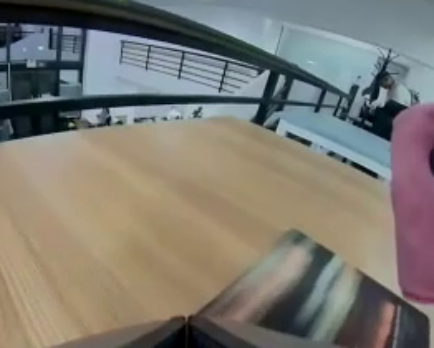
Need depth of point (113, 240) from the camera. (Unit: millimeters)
About 210 millimeters
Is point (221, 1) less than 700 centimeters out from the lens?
Yes
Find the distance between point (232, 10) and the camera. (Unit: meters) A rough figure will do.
About 5.08 meters
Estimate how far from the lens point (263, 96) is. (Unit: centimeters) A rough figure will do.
About 133 centimeters
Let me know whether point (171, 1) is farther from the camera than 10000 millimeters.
No
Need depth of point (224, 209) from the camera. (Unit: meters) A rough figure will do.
About 0.31 meters
